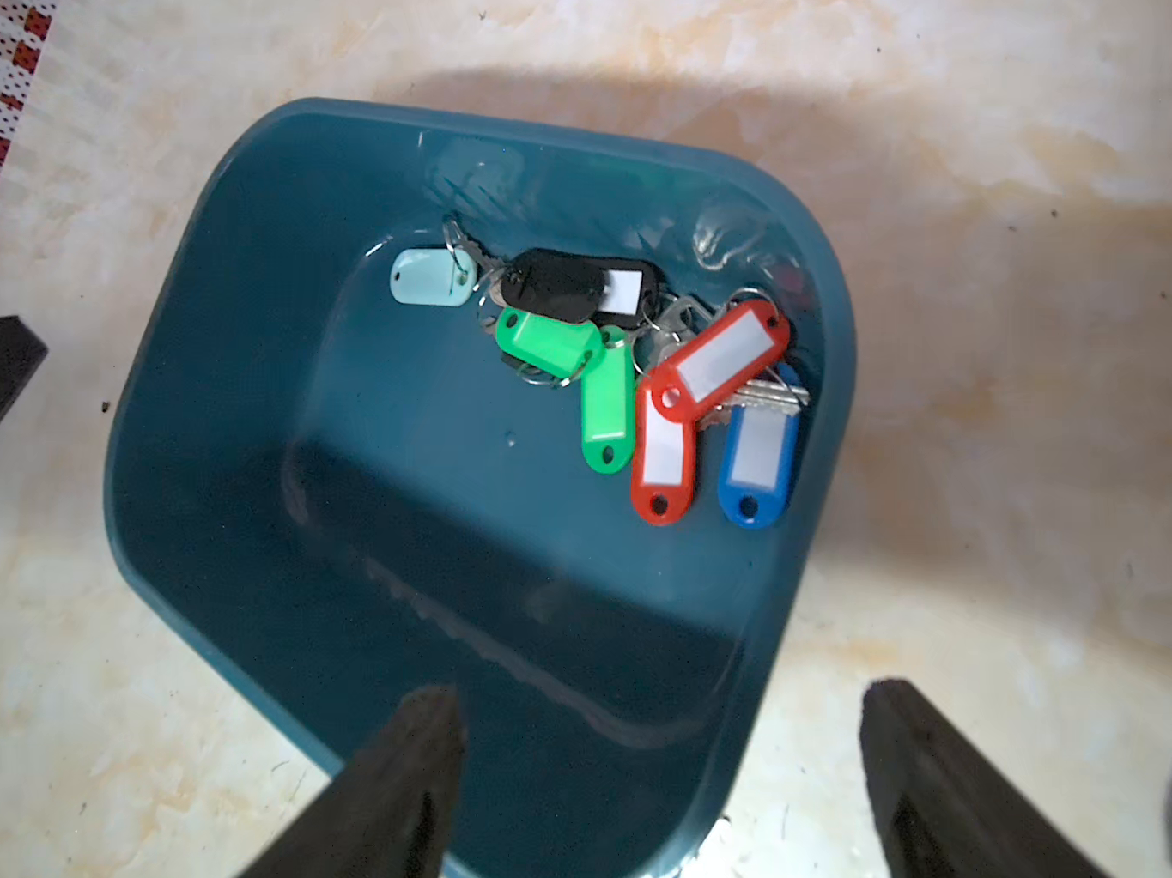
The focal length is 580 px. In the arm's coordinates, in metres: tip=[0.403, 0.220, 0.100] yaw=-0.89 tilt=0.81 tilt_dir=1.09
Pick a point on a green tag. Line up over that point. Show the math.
Green tag: pixel (607, 380)
Spot straight below the gripper: (770, 663)
Offset right in the picture ≈ -0.049 m
Offset up in the picture ≈ 0.082 m
Picture right, in the arm's axes = (cos(yaw), sin(yaw)) = (cos(-0.89), sin(-0.89)) = (0.629, -0.777)
Picture up, in the arm's axes = (-sin(yaw), cos(yaw)) = (0.777, 0.629)
Move = offset right × picture right + offset up × picture up = -0.049 × (0.629, -0.777) + 0.082 × (0.777, 0.629) = (0.033, 0.090) m
Target = tip + move = (0.403, 0.220) + (0.033, 0.090) = (0.436, 0.310) m
Length of the move = √(0.033² + 0.090²) = 0.096 m
Lined up already (within 0.02 m)? 0.096 ≥ 0.02, so no
